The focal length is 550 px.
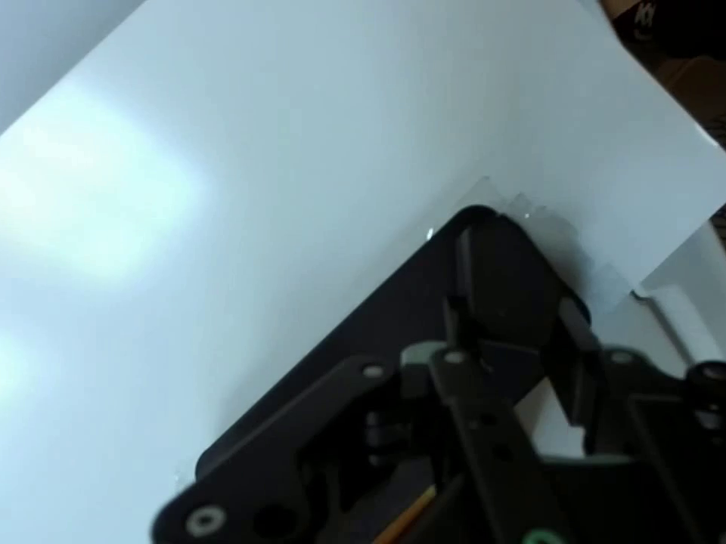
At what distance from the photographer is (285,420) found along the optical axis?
10.4 cm

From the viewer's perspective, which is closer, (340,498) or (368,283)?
(340,498)

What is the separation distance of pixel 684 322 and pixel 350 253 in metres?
0.366

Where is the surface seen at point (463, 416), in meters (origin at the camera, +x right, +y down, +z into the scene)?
(0.018, 0.025, 0.096)

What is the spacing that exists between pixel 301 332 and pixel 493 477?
140 millimetres

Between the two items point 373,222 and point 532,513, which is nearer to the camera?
point 532,513

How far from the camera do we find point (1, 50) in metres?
0.262

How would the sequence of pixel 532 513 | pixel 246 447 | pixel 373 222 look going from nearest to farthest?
1. pixel 532 513
2. pixel 246 447
3. pixel 373 222

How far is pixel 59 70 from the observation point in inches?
10.64

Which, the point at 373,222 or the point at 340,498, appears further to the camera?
the point at 373,222

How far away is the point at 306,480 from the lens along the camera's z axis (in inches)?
3.73

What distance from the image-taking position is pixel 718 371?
0.115 m

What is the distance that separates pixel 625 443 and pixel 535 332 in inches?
2.15

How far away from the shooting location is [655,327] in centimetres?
44.2

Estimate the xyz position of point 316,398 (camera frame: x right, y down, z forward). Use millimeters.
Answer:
(-9, 25, 111)

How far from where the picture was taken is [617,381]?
0.115m

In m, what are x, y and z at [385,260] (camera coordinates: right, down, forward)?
(0.009, -0.004, 0.210)

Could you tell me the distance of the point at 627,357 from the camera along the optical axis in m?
0.123

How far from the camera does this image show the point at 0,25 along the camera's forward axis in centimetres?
25.9

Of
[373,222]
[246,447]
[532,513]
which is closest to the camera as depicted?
[532,513]

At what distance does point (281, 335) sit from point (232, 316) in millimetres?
19

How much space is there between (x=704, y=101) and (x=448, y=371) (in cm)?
134.3

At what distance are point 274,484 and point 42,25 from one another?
0.262 meters
